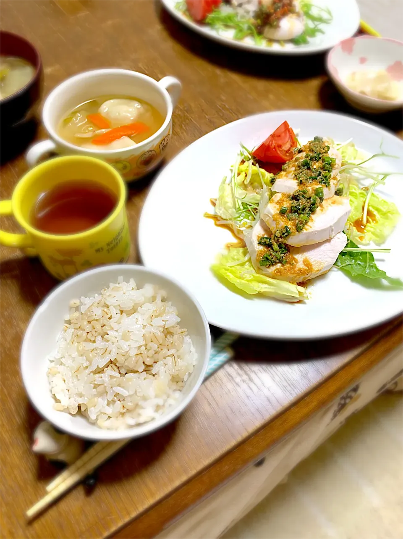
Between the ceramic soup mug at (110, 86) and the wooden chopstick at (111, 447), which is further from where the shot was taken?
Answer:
ceramic soup mug
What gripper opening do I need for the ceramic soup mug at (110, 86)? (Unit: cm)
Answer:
11.0
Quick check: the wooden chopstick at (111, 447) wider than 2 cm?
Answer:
no
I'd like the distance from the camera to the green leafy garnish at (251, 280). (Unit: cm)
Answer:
42.5
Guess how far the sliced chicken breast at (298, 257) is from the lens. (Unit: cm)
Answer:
43.5
